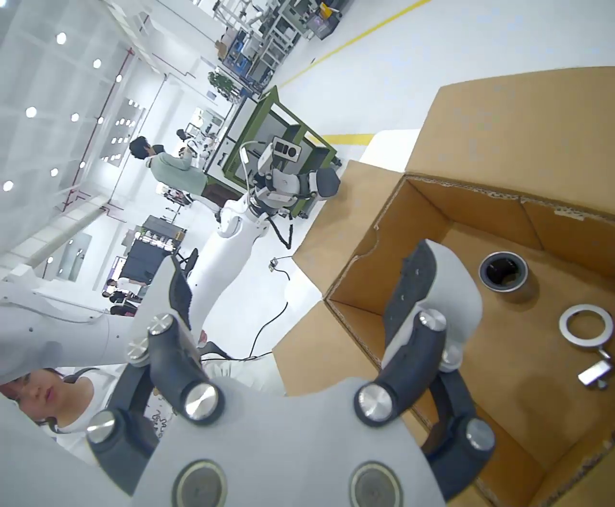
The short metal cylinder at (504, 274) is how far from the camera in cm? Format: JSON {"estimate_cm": 28.6}
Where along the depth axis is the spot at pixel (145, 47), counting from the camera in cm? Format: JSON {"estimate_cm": 497.1}
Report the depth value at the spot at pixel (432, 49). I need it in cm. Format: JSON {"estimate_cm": 154.1}
